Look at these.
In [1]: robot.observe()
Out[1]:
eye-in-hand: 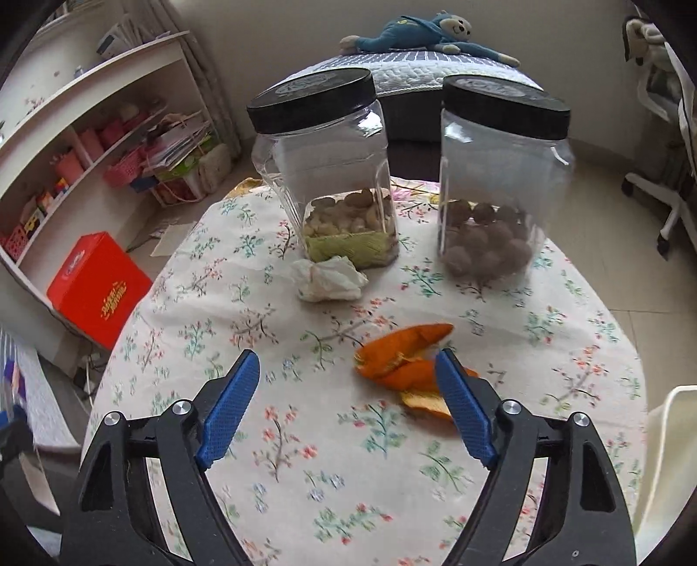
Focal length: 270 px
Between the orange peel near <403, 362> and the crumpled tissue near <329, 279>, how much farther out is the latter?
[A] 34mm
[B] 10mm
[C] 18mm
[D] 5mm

[A]

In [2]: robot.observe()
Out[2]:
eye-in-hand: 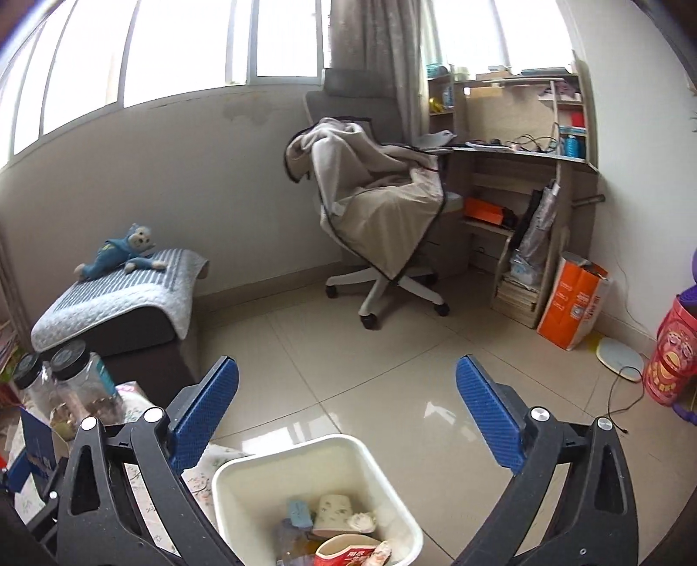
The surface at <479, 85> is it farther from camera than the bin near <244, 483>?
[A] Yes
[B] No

[A]

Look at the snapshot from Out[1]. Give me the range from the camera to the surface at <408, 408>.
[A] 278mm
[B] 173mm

[B]

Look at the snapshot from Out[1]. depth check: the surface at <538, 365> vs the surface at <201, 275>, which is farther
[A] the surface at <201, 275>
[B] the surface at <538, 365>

[A]

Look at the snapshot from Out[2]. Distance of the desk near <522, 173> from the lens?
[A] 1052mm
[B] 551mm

[A]

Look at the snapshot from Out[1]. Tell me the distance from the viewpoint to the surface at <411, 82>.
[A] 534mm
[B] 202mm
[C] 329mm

[C]

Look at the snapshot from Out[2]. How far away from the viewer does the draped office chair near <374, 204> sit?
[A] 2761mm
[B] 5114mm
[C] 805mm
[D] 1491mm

[C]

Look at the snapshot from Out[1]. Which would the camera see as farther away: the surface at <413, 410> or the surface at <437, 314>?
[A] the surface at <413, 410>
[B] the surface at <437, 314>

[B]

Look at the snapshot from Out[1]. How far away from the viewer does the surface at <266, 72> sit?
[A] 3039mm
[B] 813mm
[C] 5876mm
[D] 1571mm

[B]

